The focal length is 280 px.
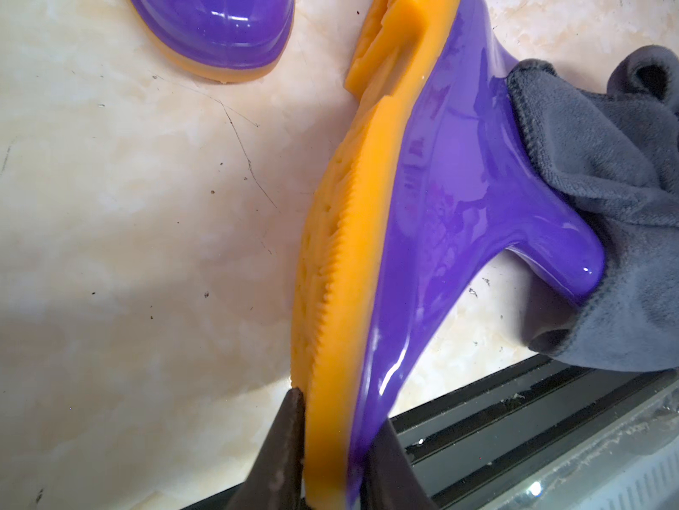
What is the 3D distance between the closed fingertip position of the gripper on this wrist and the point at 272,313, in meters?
0.062

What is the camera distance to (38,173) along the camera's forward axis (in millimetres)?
115

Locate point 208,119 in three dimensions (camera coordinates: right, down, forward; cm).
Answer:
(-6.9, -6.6, 14.2)

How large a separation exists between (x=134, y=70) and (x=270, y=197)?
8.7 cm

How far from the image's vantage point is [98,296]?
120 millimetres

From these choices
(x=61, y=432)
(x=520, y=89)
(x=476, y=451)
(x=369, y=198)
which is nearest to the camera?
(x=369, y=198)

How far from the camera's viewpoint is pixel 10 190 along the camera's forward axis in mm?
111

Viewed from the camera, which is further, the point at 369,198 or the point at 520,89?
the point at 520,89

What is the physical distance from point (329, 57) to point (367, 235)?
0.145m

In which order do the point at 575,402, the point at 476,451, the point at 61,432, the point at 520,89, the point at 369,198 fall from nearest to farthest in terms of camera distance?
the point at 369,198 < the point at 61,432 < the point at 520,89 < the point at 476,451 < the point at 575,402

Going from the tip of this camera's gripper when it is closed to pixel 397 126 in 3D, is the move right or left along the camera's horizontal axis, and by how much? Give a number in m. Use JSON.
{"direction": "right", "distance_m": 0.022}

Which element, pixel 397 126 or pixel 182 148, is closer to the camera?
pixel 397 126

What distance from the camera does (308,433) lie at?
0.225 ft

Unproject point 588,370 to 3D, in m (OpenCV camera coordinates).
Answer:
(0.188, 0.082, 0.228)

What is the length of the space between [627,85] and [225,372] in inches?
13.34

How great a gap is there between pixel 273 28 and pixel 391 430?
0.154 meters

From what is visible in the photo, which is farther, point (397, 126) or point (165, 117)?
point (165, 117)

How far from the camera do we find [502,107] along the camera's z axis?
0.153 meters

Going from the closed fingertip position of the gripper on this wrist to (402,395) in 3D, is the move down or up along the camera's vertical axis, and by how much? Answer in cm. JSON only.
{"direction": "down", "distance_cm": 2.8}

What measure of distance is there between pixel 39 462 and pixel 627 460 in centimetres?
36.4

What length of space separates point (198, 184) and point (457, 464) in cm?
21.0

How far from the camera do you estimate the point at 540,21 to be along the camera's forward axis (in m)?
0.246

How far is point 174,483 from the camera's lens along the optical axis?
4.93 inches

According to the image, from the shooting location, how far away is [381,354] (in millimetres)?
72

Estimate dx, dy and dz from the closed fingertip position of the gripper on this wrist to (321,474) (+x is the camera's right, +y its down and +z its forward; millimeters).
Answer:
(1, 1, -28)

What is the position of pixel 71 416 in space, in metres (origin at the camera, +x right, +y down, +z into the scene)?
(-0.112, 0.063, 0.114)

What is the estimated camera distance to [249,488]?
6.5cm
